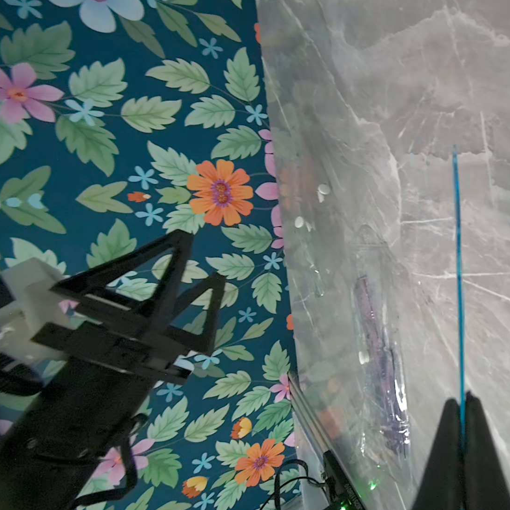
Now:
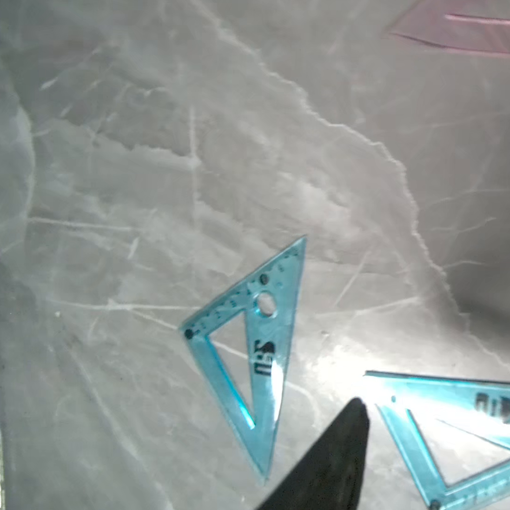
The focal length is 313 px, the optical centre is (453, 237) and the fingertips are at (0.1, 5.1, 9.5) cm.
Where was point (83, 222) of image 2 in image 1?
[426, 219]
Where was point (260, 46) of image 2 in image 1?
out of view
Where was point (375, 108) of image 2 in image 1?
out of view
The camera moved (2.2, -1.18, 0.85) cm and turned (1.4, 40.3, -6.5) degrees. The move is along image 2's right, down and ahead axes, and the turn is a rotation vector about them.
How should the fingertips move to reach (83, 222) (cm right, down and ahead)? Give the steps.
In image 1: (426, 219)
Lens distortion: small
With the camera's turn undone = (426, 219) rotated by (-1.4, -40.3, 6.5) degrees = (142, 201)
Shift in x = 142 - 83 = 59 px
Pixels from centre = 142 - 453 = -311 px
Depth = (focal length * move right - pixels from centre * move ahead) / shift = (313 * 2.2 - (-311) * 0.85) / 59 = (688.6 - (-264.35)) / 59 = 952.95 / 59 = 16.2 cm
Right of the camera ≈ -19.3 cm
Down from the camera ≈ -0.7 cm
Offset = (right, down, depth) - fingertips = (-19.3, -0.7, 16.2) - (0.1, 5.1, 9.5) = (-19.4, -5.8, 6.7) cm
Between the fingers? no
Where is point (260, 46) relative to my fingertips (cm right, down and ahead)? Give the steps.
In image 1: out of view, so can't triangulate
Depth by eye ≈ 13.2 cm
Right of the camera ≈ -8.2 cm
Down from the camera ≈ -7.5 cm
Offset = (right, down, depth) - fingertips = (-8.2, -7.5, 13.2) - (0.1, 5.1, 9.5) = (-8.3, -12.6, 3.7) cm
Between the fingers? no
